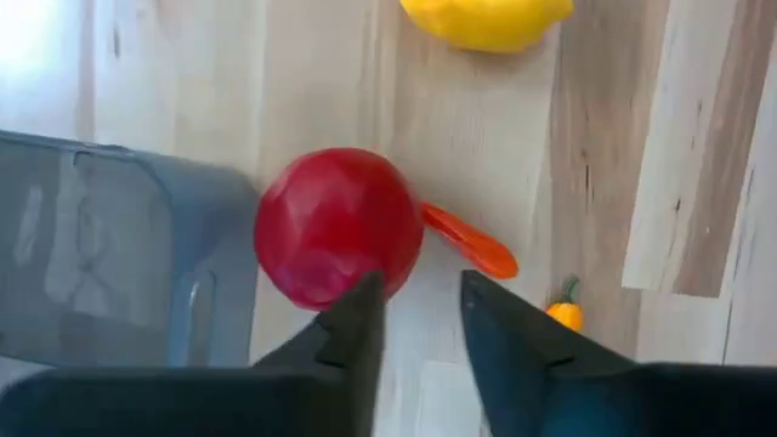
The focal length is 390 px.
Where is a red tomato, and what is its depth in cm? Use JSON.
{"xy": [334, 225], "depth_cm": 13.5}
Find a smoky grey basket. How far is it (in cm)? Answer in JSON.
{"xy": [97, 255], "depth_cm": 20.6}
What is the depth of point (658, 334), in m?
0.18
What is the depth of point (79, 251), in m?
0.21
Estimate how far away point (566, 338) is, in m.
0.07
